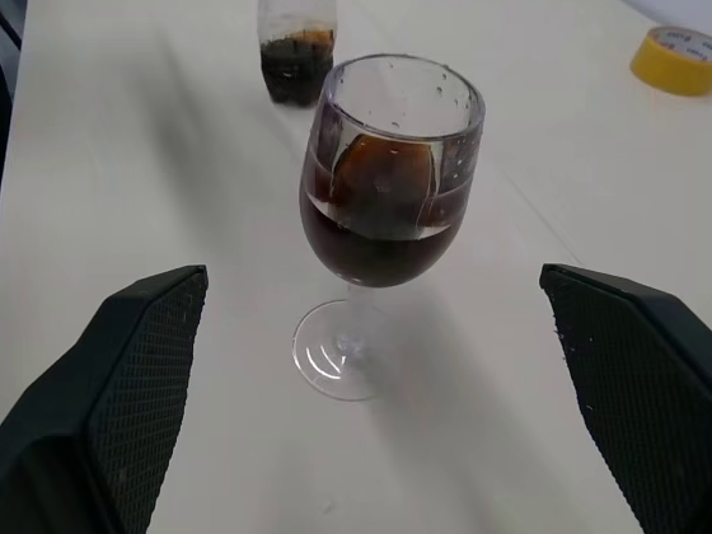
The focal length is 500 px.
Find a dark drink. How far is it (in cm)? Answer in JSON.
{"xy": [379, 246], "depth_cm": 18.7}
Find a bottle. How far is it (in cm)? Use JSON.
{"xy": [296, 29], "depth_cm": 40.7}
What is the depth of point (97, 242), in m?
0.347
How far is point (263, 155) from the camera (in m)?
0.420
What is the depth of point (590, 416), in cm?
8.5
